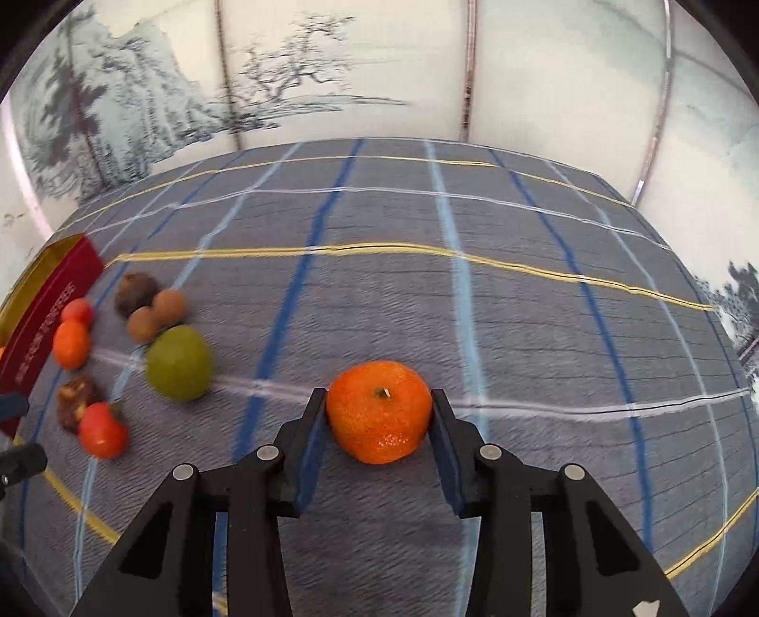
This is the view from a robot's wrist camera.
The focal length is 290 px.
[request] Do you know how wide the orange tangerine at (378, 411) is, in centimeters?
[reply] Approx. 3.7 cm.
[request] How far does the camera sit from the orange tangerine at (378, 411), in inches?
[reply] Approx. 3.6 in.
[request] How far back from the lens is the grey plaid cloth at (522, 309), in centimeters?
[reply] Approx. 16.5 cm.
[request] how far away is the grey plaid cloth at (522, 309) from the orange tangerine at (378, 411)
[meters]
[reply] Approx. 0.121 m.
